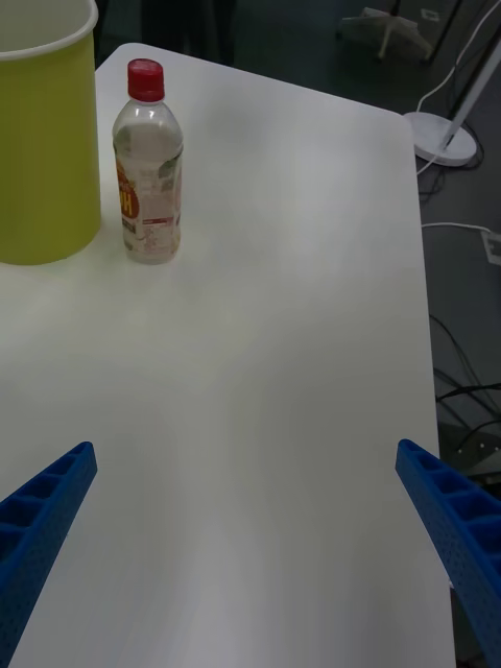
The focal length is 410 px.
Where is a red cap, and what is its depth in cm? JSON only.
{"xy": [145, 79], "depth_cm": 33.7}
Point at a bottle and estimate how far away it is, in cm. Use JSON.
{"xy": [146, 142], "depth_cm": 36.8}
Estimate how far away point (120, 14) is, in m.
2.585
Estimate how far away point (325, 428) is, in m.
0.408
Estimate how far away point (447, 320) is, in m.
1.598
